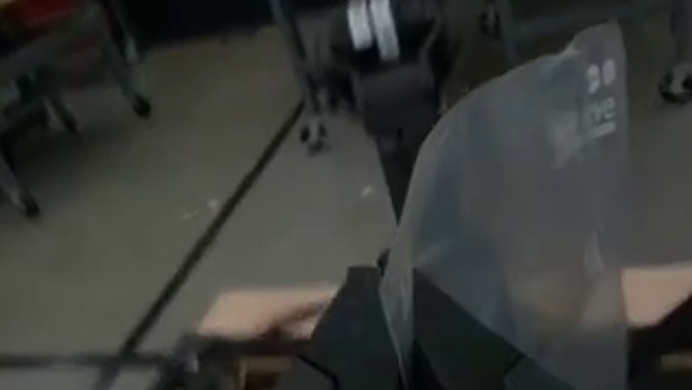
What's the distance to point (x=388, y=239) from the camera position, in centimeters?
Point (x=388, y=239) has a depth from the camera of 242.6cm.

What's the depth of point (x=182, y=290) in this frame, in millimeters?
Seen from the camera, point (x=182, y=290) lies at a depth of 2518mm.

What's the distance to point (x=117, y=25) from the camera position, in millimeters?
In camera coordinates, point (x=117, y=25) has a depth of 5367mm.

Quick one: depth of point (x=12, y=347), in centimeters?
The camera is separated from point (x=12, y=347) by 251.9cm.

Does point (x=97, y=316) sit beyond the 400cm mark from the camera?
No.

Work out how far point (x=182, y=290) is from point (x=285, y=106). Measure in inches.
Point (x=182, y=290) and point (x=285, y=106) sit about 61.2in from each other.

